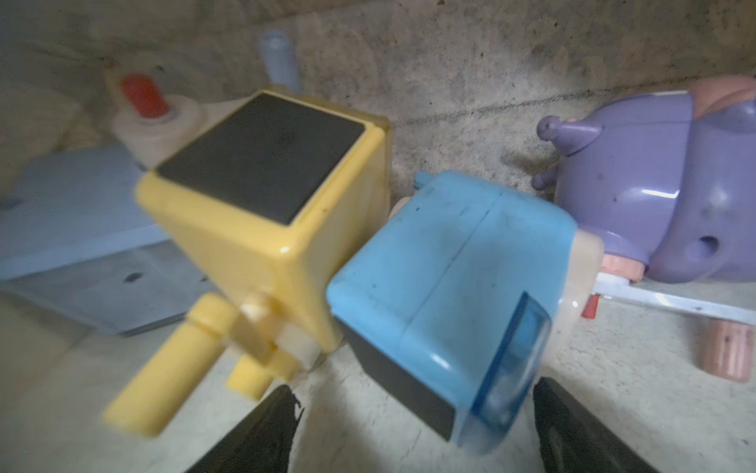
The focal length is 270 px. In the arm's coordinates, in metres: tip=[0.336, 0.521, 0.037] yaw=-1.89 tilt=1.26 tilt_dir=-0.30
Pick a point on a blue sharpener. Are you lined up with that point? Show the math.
Blue sharpener: pixel (445, 286)
Going straight down, the gripper lands at: (397, 393)
Error right in the picture ~ 0.016 m
Error up in the picture ~ 0.014 m
Picture right, in the arm's axes = (cos(yaw), sin(yaw)) = (cos(-1.89), sin(-1.89)) = (-0.314, -0.949)
Picture up, in the arm's axes = (-sin(yaw), cos(yaw)) = (0.949, -0.314)
Move = error right * picture right + error up * picture up = 0.016 * (-0.314, -0.949) + 0.014 * (0.949, -0.314) = (0.008, -0.020) m
Goal = tip + move = (0.336, 0.521) + (0.008, -0.020) = (0.344, 0.501) m
Distance to move = sqrt(0.008**2 + (-0.020)**2) = 0.022 m
Lined up (within 0.02 m)? 0.022 >= 0.02, so no
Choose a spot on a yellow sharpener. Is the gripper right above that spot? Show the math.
Yellow sharpener: pixel (266, 192)
Going straight down, the gripper lands at: (397, 393)
Error right in the picture ~ -0.031 m
Error up in the picture ~ 0.026 m
Picture right, in the arm's axes = (cos(yaw), sin(yaw)) = (cos(-1.89), sin(-1.89)) = (-0.314, -0.949)
Picture up, in the arm's axes = (-sin(yaw), cos(yaw)) = (0.949, -0.314)
Move = error right * picture right + error up * picture up = -0.031 * (-0.314, -0.949) + 0.026 * (0.949, -0.314) = (0.034, 0.021) m
Goal = tip + move = (0.336, 0.521) + (0.034, 0.021) = (0.370, 0.542) m
Distance to move = sqrt(0.034**2 + 0.021**2) = 0.040 m
Lined up (within 0.02 m)? 0.040 >= 0.02, so no
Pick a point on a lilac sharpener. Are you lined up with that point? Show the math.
Lilac sharpener: pixel (662, 196)
Going straight down, the gripper lands at: (397, 393)
Error right in the picture ~ 0.105 m
Error up in the picture ~ 0.054 m
Picture right, in the arm's axes = (cos(yaw), sin(yaw)) = (cos(-1.89), sin(-1.89)) = (-0.314, -0.949)
Picture up, in the arm's axes = (-sin(yaw), cos(yaw)) = (0.949, -0.314)
Move = error right * picture right + error up * picture up = 0.105 * (-0.314, -0.949) + 0.054 * (0.949, -0.314) = (0.018, -0.117) m
Goal = tip + move = (0.336, 0.521) + (0.018, -0.117) = (0.354, 0.404) m
Distance to move = sqrt(0.018**2 + (-0.117)**2) = 0.118 m
Lined up (within 0.02 m)? 0.118 >= 0.02, so no
